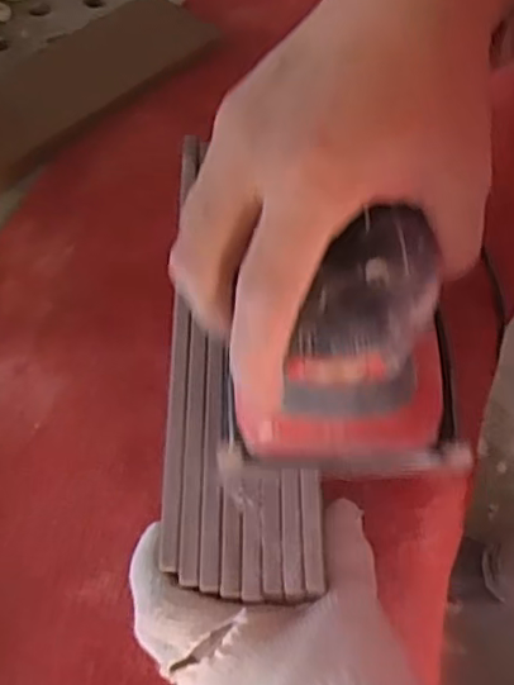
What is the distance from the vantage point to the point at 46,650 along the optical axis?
0.42m

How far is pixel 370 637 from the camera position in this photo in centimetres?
31.5

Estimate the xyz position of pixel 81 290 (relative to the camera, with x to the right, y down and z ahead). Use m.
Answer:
(-0.135, -0.041, 0.557)

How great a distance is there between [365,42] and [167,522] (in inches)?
8.88

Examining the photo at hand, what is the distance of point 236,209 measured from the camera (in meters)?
0.24

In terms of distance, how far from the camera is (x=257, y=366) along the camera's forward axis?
0.794ft

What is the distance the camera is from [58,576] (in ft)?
1.46

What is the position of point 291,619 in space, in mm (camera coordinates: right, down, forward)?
(15, 119, 320)

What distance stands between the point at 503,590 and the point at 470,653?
0.10 meters

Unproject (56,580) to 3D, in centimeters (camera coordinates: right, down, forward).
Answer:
(-12.0, 14.1, 44.5)

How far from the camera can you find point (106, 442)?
1.626 ft

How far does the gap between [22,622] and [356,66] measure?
36.4cm

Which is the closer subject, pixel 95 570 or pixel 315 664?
pixel 315 664

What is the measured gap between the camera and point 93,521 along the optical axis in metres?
0.47

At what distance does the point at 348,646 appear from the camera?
31.1 cm

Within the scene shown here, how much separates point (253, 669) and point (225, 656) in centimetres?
1.3

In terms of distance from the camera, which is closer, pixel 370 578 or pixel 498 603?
pixel 370 578

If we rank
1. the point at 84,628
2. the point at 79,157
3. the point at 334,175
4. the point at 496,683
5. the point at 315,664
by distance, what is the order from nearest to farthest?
the point at 334,175 < the point at 315,664 < the point at 84,628 < the point at 79,157 < the point at 496,683

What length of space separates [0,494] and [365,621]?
261mm

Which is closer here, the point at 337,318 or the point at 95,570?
the point at 337,318

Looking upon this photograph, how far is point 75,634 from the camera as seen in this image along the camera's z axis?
42.8 centimetres

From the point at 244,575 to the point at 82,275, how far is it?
0.31 m

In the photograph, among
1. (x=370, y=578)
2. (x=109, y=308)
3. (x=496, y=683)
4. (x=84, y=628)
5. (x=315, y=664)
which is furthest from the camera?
(x=496, y=683)
